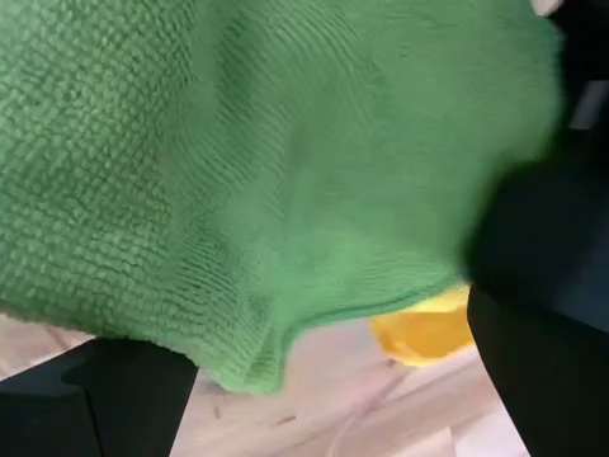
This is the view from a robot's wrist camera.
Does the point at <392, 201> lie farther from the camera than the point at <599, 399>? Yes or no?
yes
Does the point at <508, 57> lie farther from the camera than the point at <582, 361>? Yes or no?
yes
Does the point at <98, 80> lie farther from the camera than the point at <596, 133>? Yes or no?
no
